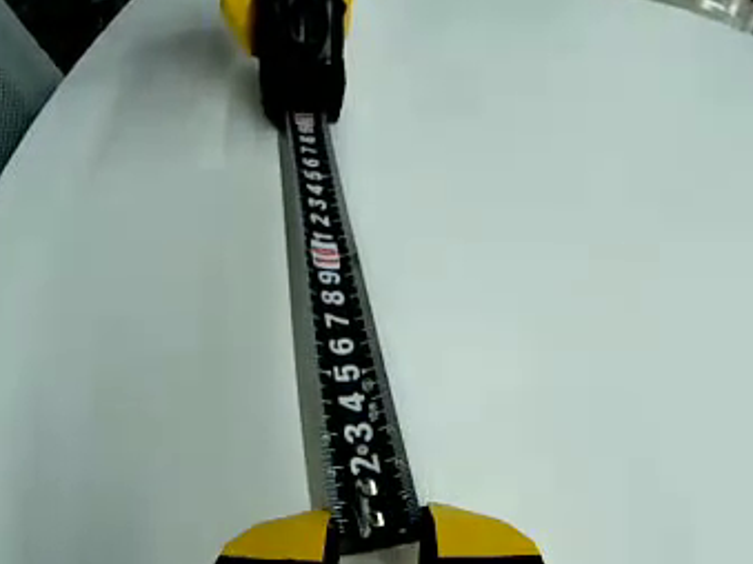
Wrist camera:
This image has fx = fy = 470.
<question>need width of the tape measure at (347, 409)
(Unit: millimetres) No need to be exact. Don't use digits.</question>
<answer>twenty-seven millimetres</answer>
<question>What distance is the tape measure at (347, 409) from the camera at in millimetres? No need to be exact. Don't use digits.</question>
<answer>one hundred thirty-nine millimetres</answer>
